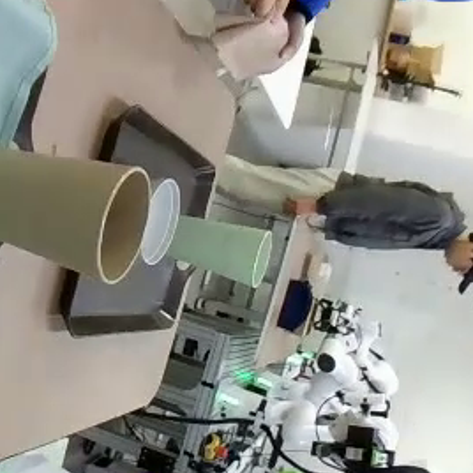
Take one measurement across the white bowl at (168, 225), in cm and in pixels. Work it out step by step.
Physical span: about 11.4 cm
Opposite edges: (153, 263), (170, 178)
Span in the image = sqrt((170 - 153)^2 + (263 - 178)^2) = 87 px
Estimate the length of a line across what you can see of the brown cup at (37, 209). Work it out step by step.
Physical span: about 7.1 cm
Opposite edges: (30, 252), (46, 156)
Span in the image = sqrt((46 - 30)^2 + (252 - 156)^2) = 97 px
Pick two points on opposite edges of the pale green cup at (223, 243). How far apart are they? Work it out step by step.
Physical span: about 7.3 cm
Opposite edges: (213, 271), (230, 225)
Span in the image = sqrt((230 - 213)^2 + (271 - 225)^2) = 49 px
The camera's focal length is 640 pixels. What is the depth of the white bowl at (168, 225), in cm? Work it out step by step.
Depth = focal length * physical span / span in the image = 640 * 11.4 / 87 = 83.9 cm
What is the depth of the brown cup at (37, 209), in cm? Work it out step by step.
Depth = focal length * physical span / span in the image = 640 * 7.1 / 97 = 46.8 cm
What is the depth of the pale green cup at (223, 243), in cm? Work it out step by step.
Depth = focal length * physical span / span in the image = 640 * 7.3 / 49 = 95.3 cm
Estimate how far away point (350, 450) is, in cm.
114.3
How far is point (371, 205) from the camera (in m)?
2.332
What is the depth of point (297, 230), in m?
2.408
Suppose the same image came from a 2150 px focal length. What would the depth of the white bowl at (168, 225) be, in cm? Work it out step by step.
Depth = focal length * physical span / span in the image = 2150 * 11.4 / 87 = 281.7 cm
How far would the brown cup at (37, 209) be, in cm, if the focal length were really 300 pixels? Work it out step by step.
Depth = focal length * physical span / span in the image = 300 * 7.1 / 97 = 22.0 cm
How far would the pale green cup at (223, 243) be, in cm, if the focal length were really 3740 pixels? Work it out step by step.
Depth = focal length * physical span / span in the image = 3740 * 7.3 / 49 = 557.2 cm
